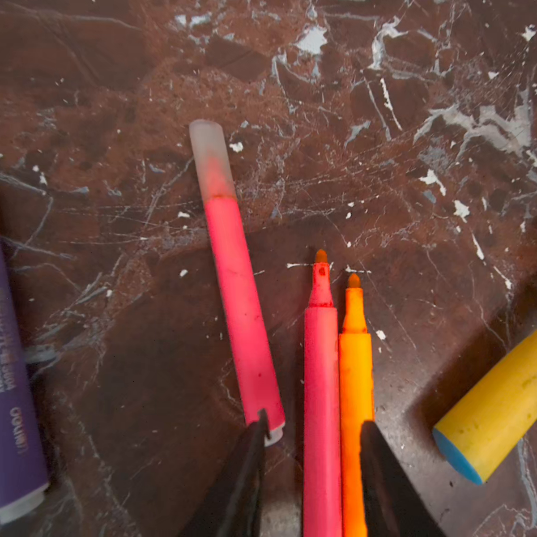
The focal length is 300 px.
Gripper's leading side when heading for the purple pen at column 14, row 472, camera view: left or right? left
Would the claim 'the pale translucent pen cap at column 205, row 131 sits to the left of the orange pen at column 354, row 340 from the camera's view' be accurate? yes
Turning the image 90 degrees clockwise, in which half would the purple pen at column 14, row 472 land, top or bottom? top
To wedge a folded napkin into the gap between the orange pen at column 354, row 340 and the pale translucent pen cap at column 205, row 131, which side of the pale translucent pen cap at column 205, row 131 should it go against, from the camera's view: right or left? right
